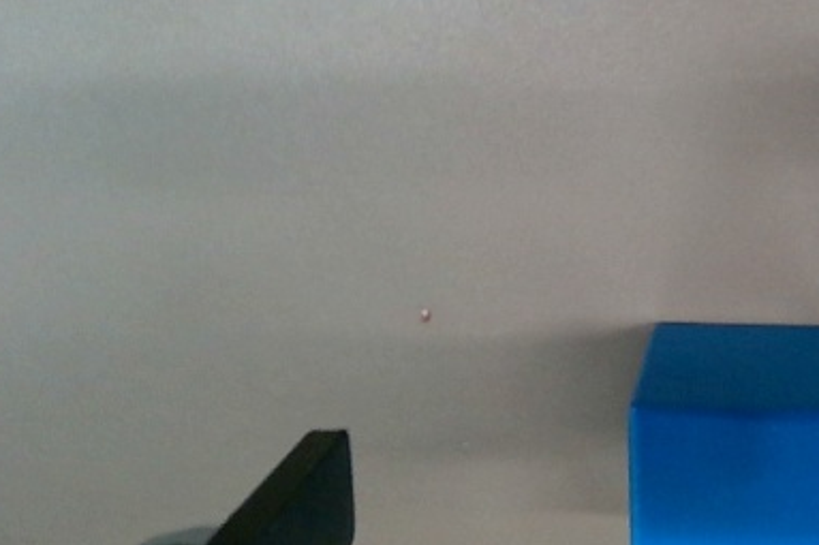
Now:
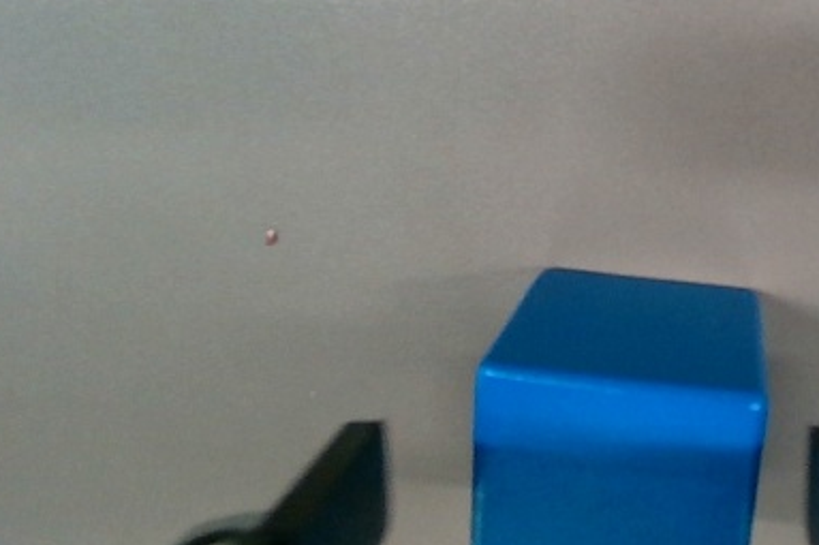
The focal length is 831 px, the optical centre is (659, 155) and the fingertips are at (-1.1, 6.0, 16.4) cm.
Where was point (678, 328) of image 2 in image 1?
[777, 363]
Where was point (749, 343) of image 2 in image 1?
out of view
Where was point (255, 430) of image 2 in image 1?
[424, 480]
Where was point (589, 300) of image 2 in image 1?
[700, 347]
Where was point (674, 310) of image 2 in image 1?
[770, 349]
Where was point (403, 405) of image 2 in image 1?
[554, 450]
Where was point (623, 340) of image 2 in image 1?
[736, 378]
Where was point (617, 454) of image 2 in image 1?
[741, 472]
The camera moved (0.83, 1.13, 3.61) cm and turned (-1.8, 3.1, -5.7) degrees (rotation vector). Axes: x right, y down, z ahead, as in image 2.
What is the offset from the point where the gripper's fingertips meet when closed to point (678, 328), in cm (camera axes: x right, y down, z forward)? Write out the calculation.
In image 1: (777, 363)
Lens distortion: small
Corrected for the turn = (777, 363) rotated by (1.8, -3.1, 5.7) degrees = (711, 343)
Parallax in x = 711 - 678 = 33 px
Pixels from centre = 711 - 659 = 52 px
Depth = (focal length × move right - pixels from centre × move ahead) / parallax = (831 × 0.83 - 52 × 3.61) / 33 = (689.73 - 187.72) / 33 = 502.01 / 33 = 15.2 cm
Right of the camera = (x - centre x) × depth / focal length = (678 - 659) × 15.2 / 831 = 0.3 cm
Down from the camera = (y - centre y) × depth / focal length = (328 - 155) × 15.2 / 831 = 3.2 cm
Offset = (right, down, depth) - fingertips = (0.3, 3.2, 15.2) - (-1.1, 6.0, 16.4) = (1.4, -2.8, -1.2) cm
Between the fingers? no
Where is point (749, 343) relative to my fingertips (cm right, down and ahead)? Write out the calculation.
In image 1: out of view, so can't triangulate
Depth ≈ 15.1 cm
Right of the camera = (x - centre x) × depth / focal length = (749 - 659) × 15.1 / 831 = 1.6 cm
Down from the camera = (y - centre y) × depth / focal length = (343 - 155) × 15.1 / 831 = 3.4 cm
Offset = (right, down, depth) - fingertips = (1.6, 3.4, 15.1) - (-1.1, 6.0, 16.4) = (2.7, -2.6, -1.3) cm
Between the fingers? no
